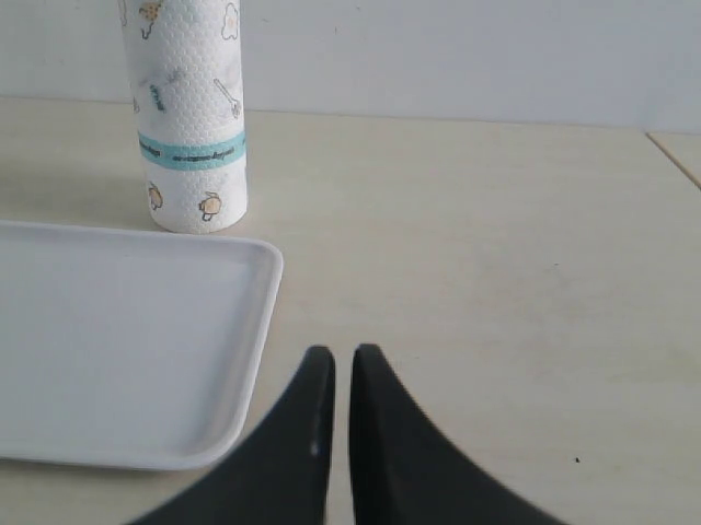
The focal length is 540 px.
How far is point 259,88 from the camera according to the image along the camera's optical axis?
0.651 metres

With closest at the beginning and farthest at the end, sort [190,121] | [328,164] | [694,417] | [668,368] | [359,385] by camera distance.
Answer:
[359,385] < [694,417] < [668,368] < [190,121] < [328,164]

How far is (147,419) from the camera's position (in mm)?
301

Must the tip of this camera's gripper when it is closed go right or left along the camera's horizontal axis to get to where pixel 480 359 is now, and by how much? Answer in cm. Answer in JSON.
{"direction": "right", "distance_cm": 8.5}

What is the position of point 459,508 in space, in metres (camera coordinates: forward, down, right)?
(0.062, 0.031, 0.013)

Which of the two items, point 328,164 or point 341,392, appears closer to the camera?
point 341,392

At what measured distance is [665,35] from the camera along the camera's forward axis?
0.595m

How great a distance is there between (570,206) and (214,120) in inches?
13.04

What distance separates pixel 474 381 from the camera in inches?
13.12

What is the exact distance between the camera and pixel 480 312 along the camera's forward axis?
385mm

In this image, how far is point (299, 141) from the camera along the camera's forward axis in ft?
1.985

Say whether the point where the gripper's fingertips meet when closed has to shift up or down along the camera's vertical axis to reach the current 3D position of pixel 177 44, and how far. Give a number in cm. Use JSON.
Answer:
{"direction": "up", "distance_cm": 16.3}

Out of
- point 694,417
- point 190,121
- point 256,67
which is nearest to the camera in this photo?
point 694,417

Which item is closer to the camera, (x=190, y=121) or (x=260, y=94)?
(x=190, y=121)

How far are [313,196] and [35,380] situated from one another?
10.69 inches

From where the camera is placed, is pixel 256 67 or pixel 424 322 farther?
pixel 256 67

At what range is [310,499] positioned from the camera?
65 millimetres

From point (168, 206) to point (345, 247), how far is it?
0.481 feet

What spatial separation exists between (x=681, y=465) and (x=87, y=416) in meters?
0.325

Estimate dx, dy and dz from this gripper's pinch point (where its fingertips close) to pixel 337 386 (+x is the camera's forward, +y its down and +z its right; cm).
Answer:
(20.6, 5.7, -0.6)

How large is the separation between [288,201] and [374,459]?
0.430m

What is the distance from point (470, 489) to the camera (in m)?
0.067

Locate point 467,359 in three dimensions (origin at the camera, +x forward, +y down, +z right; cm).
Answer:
(34.7, 7.7, 7.6)

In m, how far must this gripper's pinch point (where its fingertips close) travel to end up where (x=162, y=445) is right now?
0.210

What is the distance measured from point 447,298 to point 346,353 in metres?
0.094

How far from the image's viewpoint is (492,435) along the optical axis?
302 mm

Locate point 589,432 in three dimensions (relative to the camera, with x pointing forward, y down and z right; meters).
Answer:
(0.307, 0.109, 0.136)
